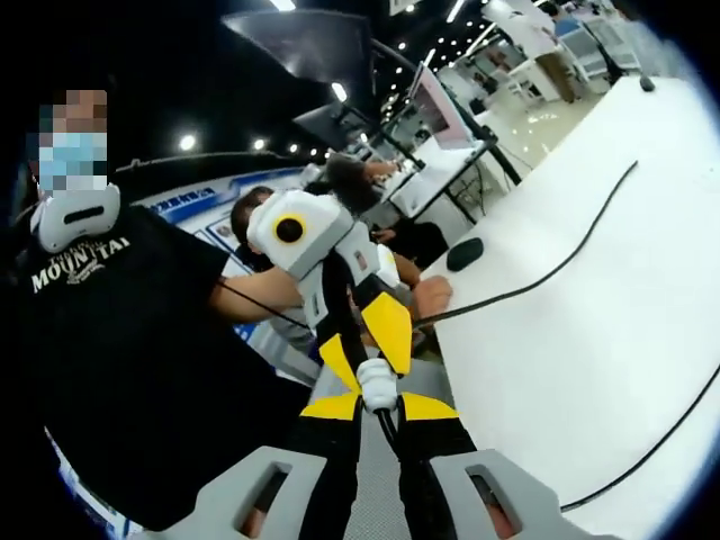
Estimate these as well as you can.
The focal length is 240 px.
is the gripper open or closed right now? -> the gripper looks closed, with its yellow tips brought in around a small white part.
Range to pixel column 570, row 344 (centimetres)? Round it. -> 20 cm
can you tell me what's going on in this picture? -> a fisheye view of a busy office-like room shows a grey, black and yellow gripper in front, a masked person in a black t-shirt on the left, and a white table with dark cables on the right.
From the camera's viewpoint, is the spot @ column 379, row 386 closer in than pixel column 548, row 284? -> yes
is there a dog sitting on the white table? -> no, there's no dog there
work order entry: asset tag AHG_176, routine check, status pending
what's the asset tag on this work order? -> the asset tag is AHG_176.
